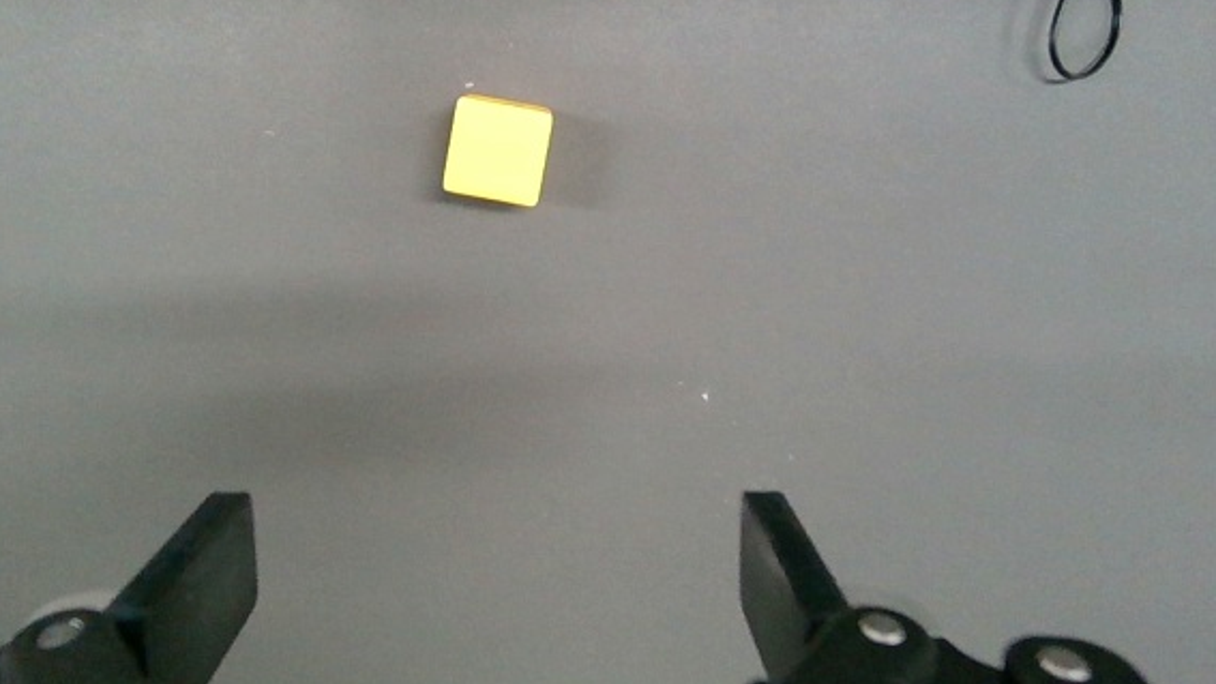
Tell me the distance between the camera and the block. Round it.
It's about 43cm away.

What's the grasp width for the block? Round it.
Something like 5cm.

